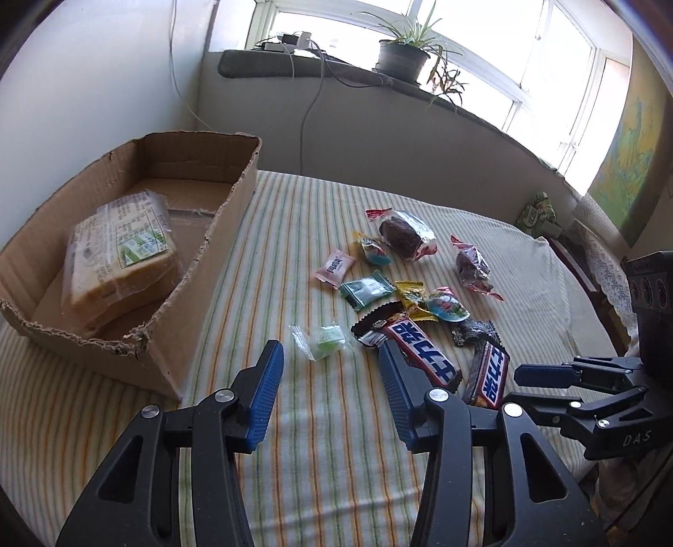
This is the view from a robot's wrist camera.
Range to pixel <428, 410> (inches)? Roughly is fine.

3 inches

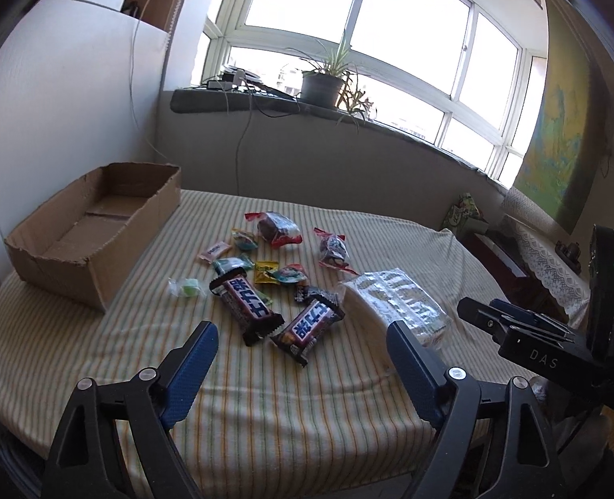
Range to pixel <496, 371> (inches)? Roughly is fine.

9 inches

